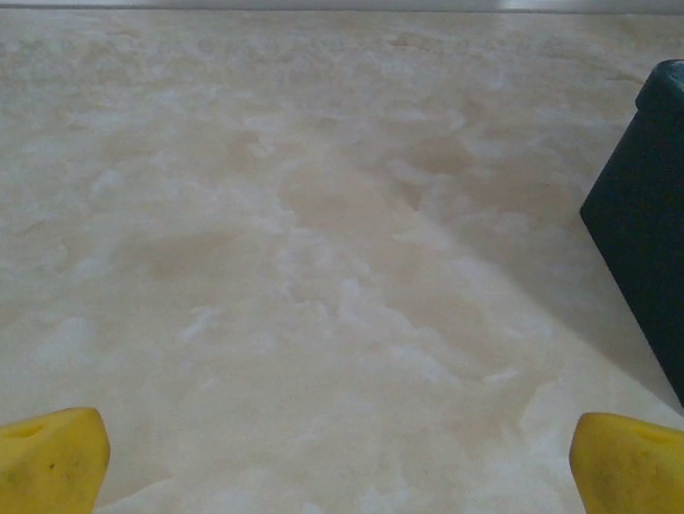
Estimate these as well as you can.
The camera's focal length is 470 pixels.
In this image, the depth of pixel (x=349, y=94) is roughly 304 mm.
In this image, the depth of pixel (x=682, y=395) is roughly 170 mm.
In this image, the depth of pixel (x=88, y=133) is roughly 263 mm.
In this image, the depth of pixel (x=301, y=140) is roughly 267 mm.
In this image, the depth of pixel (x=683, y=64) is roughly 186 mm.
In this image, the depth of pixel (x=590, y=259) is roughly 217 mm.
